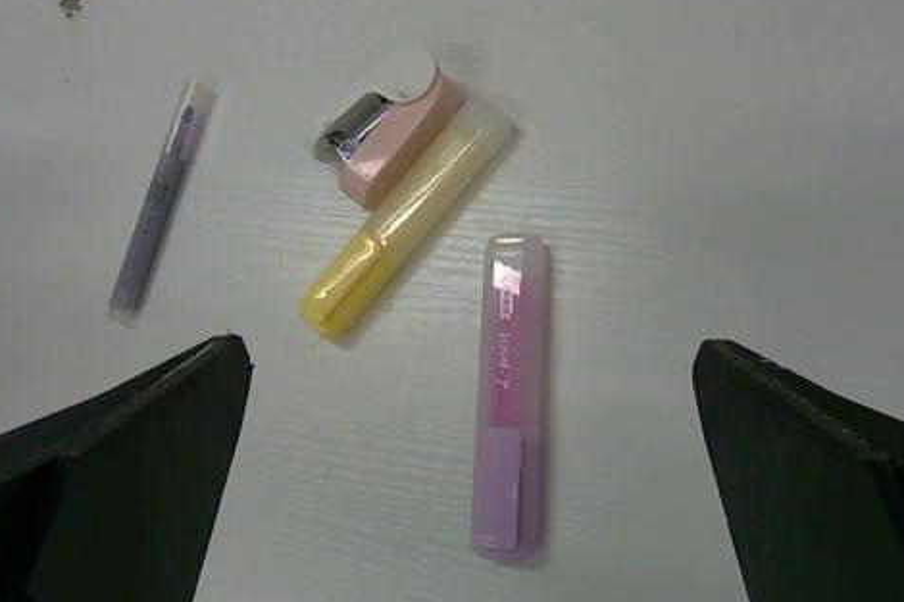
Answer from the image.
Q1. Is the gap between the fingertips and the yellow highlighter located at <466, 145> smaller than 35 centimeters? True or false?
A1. True

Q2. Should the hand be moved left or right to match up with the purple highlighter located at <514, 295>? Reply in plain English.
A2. Should be right.

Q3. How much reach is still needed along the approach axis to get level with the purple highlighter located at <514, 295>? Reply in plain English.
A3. I'd say 9.0 centimeters.

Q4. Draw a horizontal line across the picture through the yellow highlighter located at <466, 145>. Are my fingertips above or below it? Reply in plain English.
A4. In the picture, the fingertips are below the yellow highlighter located at <466, 145>.

